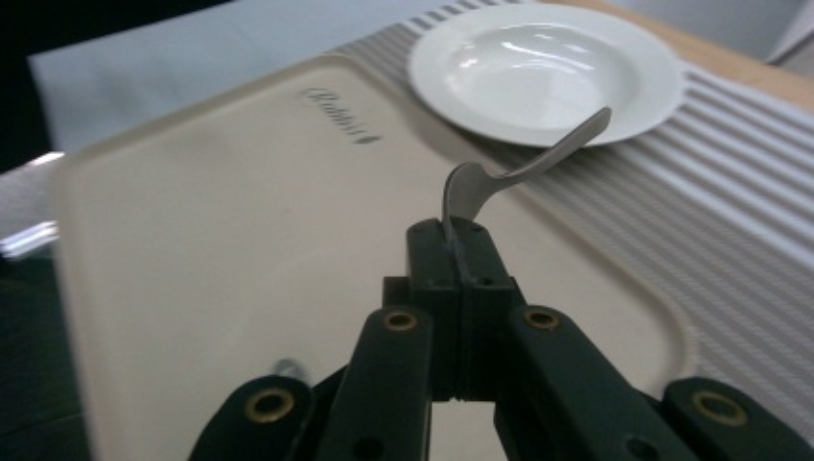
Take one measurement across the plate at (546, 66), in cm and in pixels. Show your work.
Actual span ≈ 20.6 cm
Opposite edges: (409, 75), (682, 75)
Span in the image = 682 - 409 = 273 px
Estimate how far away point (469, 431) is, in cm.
19.4
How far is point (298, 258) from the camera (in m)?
0.261
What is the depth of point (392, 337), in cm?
6.9
